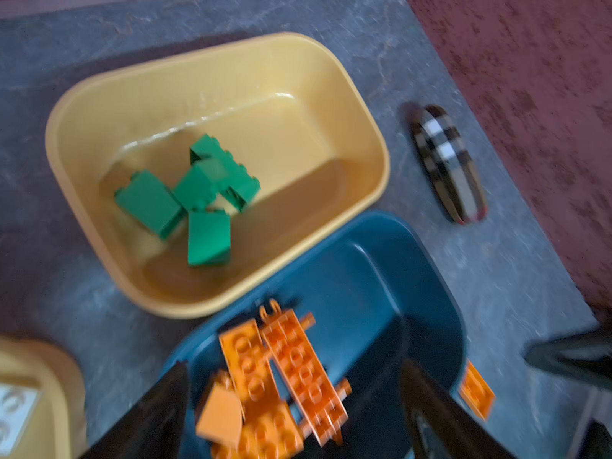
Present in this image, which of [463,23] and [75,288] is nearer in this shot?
[75,288]

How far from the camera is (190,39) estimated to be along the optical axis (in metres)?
0.264

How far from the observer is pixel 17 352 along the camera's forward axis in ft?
0.398

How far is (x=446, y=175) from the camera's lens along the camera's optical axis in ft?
1.109

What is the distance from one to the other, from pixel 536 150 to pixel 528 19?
0.626 ft

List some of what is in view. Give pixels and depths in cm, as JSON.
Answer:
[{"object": "plaid case", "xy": [446, 162], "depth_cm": 33.4}]

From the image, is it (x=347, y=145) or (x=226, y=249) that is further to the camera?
(x=347, y=145)

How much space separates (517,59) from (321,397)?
55.0 centimetres

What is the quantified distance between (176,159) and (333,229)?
154 millimetres

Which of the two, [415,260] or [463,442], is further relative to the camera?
[415,260]

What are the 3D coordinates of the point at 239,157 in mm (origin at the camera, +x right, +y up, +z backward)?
(-67, 68, -255)

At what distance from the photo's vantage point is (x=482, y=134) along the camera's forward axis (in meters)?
0.437

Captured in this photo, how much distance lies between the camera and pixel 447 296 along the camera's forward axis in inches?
9.60

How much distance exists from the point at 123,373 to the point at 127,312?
0.041 metres

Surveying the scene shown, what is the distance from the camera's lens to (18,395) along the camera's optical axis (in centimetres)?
15.1

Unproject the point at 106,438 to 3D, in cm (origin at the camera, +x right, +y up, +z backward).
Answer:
(-4.9, -4.8, -6.1)

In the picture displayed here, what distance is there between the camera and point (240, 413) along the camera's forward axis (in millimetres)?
183

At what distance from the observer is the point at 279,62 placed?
0.815 feet
